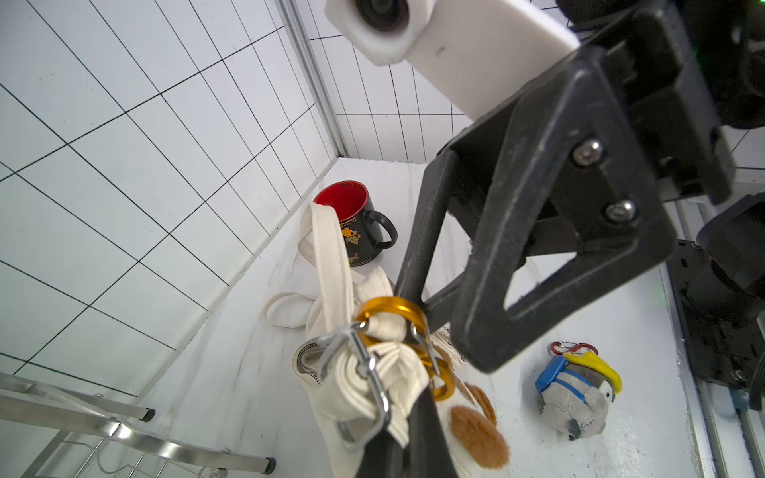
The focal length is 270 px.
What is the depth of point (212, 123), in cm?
47.7
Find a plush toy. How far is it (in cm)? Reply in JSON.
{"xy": [577, 384], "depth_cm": 27.2}
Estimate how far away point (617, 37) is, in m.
0.074
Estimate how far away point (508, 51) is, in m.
0.088
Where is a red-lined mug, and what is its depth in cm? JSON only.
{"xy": [346, 194], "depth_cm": 49.0}
